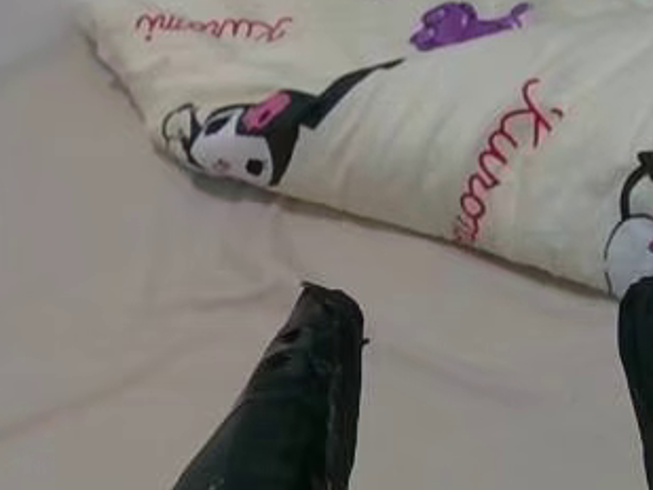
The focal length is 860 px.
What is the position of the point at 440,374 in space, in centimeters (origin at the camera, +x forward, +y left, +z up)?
(55.8, -7.4, -8.4)

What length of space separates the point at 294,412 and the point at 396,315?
0.529 m

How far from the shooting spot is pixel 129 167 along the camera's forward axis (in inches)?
32.01

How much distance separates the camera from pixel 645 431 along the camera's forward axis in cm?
9.3

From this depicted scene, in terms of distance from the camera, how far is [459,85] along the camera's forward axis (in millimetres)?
605

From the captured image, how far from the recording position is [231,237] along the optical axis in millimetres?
710

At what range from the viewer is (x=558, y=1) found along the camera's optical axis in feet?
2.518

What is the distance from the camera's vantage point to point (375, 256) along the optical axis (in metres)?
0.650

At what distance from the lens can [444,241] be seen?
64.2 cm

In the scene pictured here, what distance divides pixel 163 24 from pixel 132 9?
4.3 centimetres

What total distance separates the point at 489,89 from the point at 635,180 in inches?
4.87

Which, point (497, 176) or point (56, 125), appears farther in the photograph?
point (56, 125)

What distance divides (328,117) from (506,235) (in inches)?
6.22

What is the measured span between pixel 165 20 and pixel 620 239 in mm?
504

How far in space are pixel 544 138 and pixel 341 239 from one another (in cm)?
18.2

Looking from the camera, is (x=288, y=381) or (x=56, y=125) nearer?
(x=288, y=381)

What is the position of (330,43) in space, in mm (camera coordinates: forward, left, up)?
(798, -5, 185)

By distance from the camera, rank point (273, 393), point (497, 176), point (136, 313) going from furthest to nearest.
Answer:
point (136, 313) → point (497, 176) → point (273, 393)

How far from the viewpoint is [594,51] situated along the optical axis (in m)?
0.587

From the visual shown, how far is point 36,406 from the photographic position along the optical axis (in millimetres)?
634

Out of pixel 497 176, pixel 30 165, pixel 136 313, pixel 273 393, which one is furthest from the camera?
pixel 30 165

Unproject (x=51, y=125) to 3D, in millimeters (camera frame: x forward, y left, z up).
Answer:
(893, 273, 120)

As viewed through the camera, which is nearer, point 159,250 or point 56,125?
point 159,250
